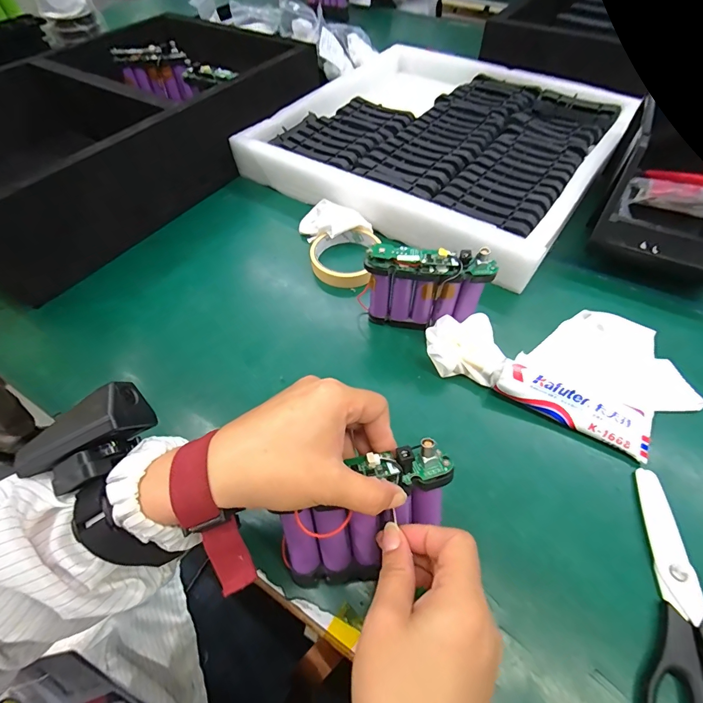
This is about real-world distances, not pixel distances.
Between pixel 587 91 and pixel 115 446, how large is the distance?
2.640ft

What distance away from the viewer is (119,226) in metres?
0.484

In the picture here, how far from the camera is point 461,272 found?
338mm

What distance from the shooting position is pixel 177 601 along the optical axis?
1.339 feet

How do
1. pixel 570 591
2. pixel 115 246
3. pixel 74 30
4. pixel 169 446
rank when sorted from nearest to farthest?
1. pixel 169 446
2. pixel 570 591
3. pixel 115 246
4. pixel 74 30

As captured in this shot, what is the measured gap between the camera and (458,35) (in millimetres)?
1063

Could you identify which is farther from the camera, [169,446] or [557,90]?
[557,90]

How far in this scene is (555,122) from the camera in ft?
1.842

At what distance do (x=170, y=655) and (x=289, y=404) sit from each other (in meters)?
0.334

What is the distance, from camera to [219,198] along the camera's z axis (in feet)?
1.820

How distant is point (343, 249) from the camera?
496 mm

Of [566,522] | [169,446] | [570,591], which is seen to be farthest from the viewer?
[566,522]

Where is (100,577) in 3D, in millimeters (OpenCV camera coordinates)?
(-132, 119, 199)

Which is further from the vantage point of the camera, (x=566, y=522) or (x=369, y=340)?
(x=369, y=340)

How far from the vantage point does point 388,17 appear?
1043mm

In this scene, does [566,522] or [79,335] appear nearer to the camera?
[566,522]

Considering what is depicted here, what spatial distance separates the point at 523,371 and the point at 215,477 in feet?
0.894

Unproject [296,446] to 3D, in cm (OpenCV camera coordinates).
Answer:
(-2.8, 5.0, 19.7)

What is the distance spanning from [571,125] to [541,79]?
0.159 meters

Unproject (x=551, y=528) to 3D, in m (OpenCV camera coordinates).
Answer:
(0.153, 0.136, 0.291)

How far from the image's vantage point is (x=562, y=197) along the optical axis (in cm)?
44.6

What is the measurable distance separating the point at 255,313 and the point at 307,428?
0.268 meters

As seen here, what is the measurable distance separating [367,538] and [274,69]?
2.111ft
